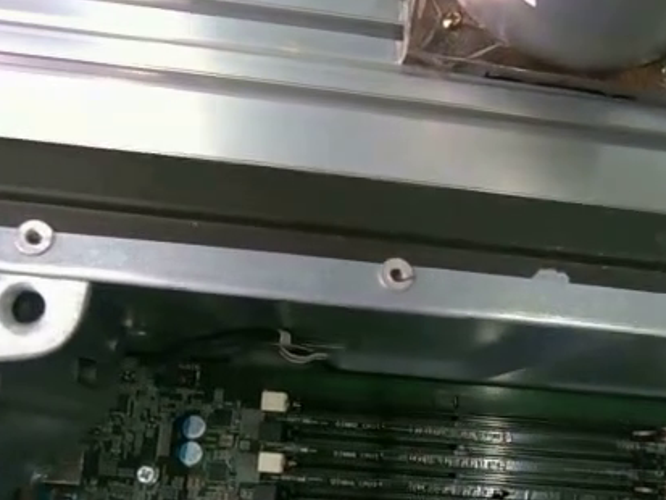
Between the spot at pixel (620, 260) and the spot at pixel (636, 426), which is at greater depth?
The spot at pixel (636, 426)

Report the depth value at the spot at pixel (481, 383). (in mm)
240 millimetres

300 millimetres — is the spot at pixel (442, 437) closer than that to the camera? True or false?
True

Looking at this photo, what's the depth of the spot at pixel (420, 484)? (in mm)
227 millimetres

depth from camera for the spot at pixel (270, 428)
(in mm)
213 millimetres

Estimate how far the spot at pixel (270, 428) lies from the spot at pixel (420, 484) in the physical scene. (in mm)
60 millimetres

